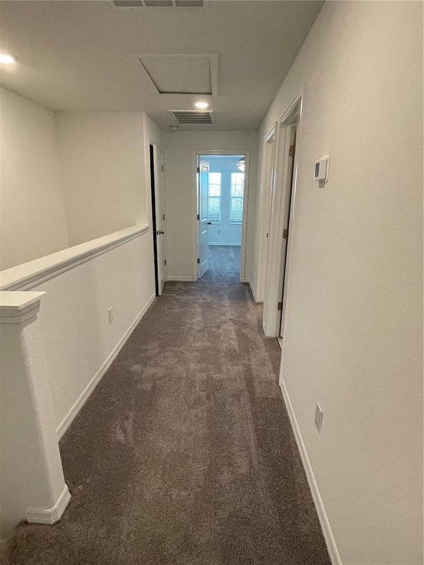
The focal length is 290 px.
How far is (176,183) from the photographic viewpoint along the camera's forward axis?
181 inches

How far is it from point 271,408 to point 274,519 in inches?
29.2

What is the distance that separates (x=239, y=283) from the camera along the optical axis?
4.88 m

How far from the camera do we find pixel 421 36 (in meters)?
0.70

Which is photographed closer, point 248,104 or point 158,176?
point 248,104

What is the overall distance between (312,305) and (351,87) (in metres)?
0.95

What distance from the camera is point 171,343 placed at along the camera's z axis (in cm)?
287

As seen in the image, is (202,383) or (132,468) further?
(202,383)

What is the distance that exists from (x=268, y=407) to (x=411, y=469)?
1.39 m

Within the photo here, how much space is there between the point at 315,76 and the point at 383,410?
5.30 feet

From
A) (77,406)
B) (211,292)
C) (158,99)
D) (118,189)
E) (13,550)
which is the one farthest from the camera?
(211,292)

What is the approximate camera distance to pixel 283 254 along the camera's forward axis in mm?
2801

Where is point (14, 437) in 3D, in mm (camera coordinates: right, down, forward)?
(-807, 634, 1183)

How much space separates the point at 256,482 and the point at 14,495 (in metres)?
1.11

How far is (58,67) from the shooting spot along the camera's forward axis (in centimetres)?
215

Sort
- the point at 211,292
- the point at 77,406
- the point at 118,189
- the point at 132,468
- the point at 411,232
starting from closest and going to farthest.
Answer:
1. the point at 411,232
2. the point at 132,468
3. the point at 77,406
4. the point at 118,189
5. the point at 211,292

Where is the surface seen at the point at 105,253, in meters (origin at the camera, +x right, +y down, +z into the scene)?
(-0.87, -0.24, 2.37)

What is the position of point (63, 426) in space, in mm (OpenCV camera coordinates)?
(-903, 877, 1763)

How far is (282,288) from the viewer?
2.94 meters

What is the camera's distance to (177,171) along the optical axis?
15.0ft

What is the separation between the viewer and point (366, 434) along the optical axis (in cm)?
92

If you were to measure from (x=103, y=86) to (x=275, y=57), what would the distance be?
59.2 inches

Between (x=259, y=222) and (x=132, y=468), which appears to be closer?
(x=132, y=468)
